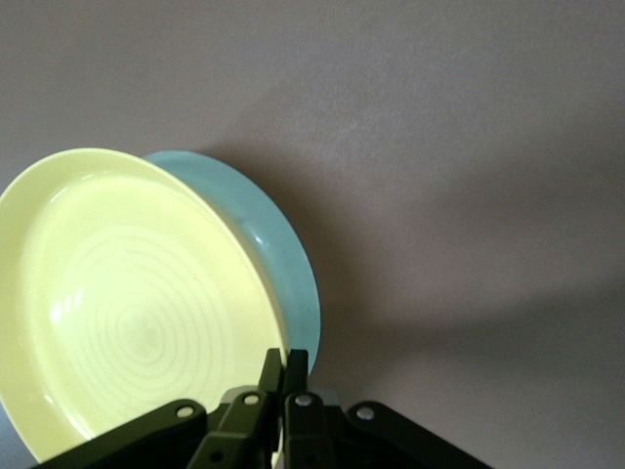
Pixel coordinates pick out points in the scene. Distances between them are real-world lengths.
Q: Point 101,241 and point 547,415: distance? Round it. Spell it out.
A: ten inches
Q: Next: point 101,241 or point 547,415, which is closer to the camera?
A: point 547,415
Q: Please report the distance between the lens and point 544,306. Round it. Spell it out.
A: six inches
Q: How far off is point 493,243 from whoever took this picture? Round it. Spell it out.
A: seven inches
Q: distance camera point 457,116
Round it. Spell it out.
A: six inches
